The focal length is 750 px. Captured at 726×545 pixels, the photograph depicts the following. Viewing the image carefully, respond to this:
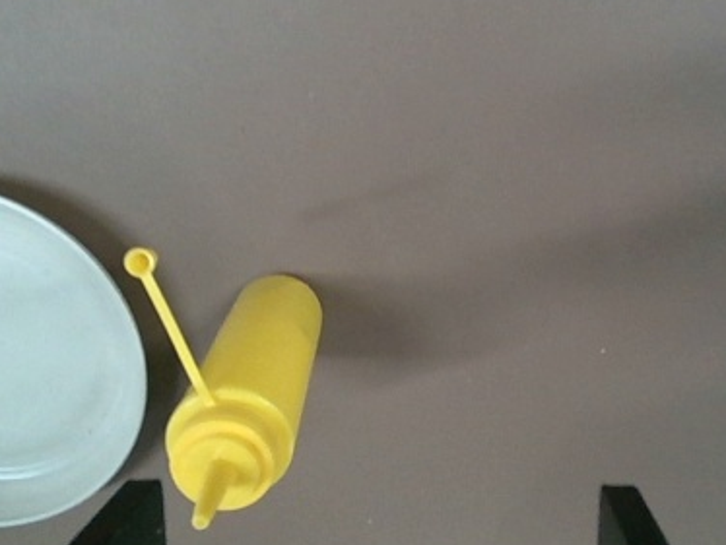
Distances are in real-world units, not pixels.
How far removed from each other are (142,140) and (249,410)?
0.178 metres

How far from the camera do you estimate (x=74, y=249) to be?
393mm

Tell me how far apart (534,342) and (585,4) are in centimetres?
18.2

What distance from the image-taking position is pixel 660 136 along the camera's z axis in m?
0.373

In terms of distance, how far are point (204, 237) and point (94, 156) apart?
0.070 meters

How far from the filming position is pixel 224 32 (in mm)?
374

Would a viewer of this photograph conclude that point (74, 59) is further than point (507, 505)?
No

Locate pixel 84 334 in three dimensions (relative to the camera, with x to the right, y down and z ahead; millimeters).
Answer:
(-151, 33, 430)

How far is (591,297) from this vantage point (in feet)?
1.327

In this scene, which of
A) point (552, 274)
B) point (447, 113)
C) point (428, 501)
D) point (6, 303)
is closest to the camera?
point (447, 113)

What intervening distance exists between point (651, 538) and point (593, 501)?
348mm

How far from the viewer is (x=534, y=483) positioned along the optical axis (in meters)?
0.446

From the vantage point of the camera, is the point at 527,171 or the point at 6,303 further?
the point at 6,303

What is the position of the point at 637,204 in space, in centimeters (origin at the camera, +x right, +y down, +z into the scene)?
(14.6, -3.6, 38.5)

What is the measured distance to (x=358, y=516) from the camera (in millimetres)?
463

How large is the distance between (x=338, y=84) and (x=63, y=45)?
139 mm

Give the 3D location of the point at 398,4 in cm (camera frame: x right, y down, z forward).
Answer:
(1.8, -13.2, 36.2)

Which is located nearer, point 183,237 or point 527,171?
point 527,171

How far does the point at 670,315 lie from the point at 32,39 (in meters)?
0.364

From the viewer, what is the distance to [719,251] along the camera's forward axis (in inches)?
15.38

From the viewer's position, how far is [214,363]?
0.310m

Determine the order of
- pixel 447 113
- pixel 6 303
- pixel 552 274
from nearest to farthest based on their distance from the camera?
pixel 447 113
pixel 552 274
pixel 6 303

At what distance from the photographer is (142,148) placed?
0.398m
